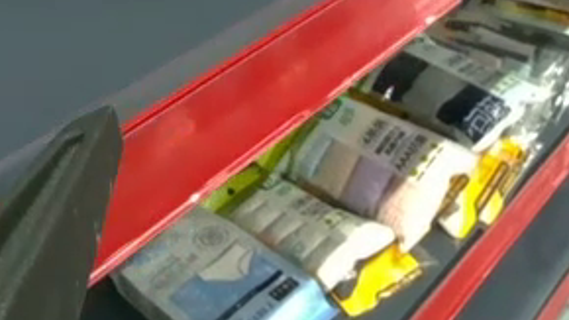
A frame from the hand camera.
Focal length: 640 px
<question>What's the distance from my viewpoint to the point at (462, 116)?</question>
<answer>The estimated depth of the point at (462, 116) from the camera is 0.715 meters.</answer>
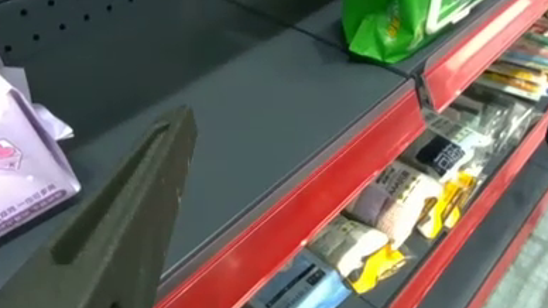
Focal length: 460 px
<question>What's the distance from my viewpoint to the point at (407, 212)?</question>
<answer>The estimated depth of the point at (407, 212) from the camera is 0.736 meters.</answer>
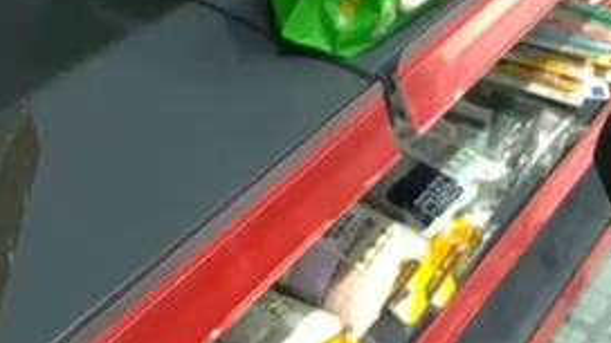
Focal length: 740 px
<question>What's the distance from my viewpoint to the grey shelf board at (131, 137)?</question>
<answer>The estimated depth of the grey shelf board at (131, 137) from the camera is 0.374 meters.</answer>
